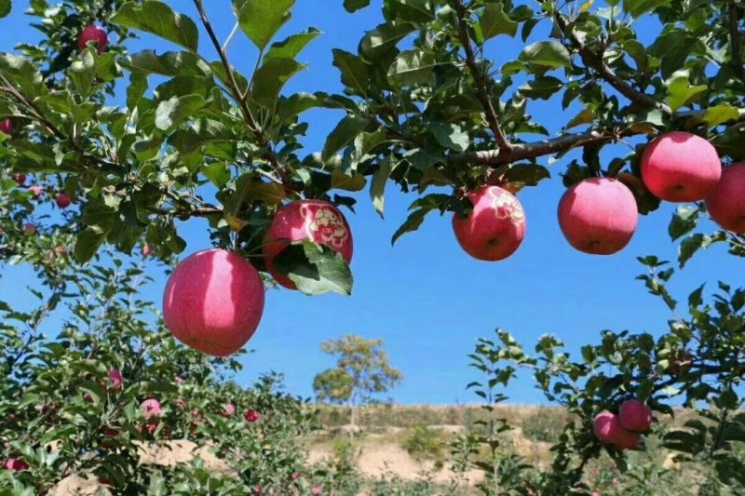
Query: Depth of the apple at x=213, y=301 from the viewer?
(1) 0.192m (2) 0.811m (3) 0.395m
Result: (2)
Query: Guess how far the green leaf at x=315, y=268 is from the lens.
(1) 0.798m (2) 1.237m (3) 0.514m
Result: (1)
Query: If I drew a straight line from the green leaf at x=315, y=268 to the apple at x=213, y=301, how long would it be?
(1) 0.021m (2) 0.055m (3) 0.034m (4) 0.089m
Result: (4)
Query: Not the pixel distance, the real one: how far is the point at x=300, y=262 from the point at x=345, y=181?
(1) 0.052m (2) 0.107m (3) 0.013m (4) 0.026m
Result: (2)
